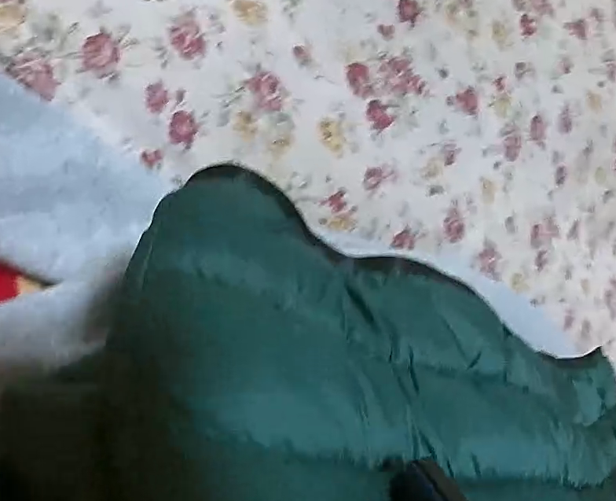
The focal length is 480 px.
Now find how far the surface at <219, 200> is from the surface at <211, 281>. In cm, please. Around 2.6 cm, point to point.
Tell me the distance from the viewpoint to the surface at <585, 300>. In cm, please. Approximately 55.7 cm.
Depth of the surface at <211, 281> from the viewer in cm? Around 11.1 cm.
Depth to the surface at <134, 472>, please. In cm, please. 8.3 cm or so.
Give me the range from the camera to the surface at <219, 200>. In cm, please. Estimated at 12.7 cm.
